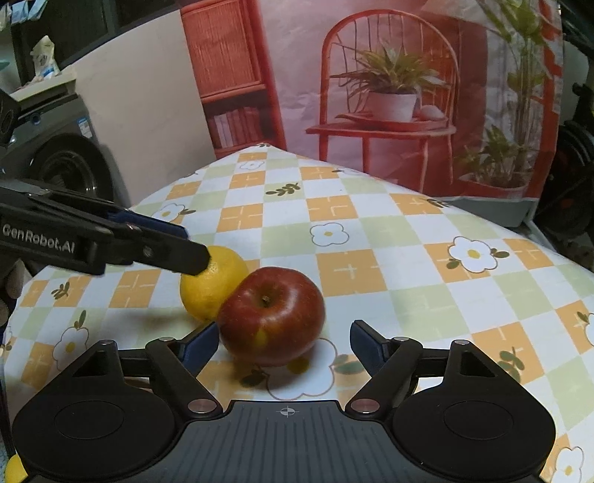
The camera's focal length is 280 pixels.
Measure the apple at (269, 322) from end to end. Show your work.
Actual size ~ 6.5 cm
Opposite edges: (238, 359), (308, 278)
Size in pixels = sqrt((308 - 238)**2 + (359 - 278)**2) = 107 px
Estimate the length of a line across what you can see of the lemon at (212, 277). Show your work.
Actual size ~ 5.8 cm
Opposite edges: (187, 311), (233, 250)
Size in pixels = sqrt((233 - 187)**2 + (311 - 250)**2) = 76 px
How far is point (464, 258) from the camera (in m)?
0.233
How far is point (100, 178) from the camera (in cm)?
97.3
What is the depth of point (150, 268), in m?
0.287
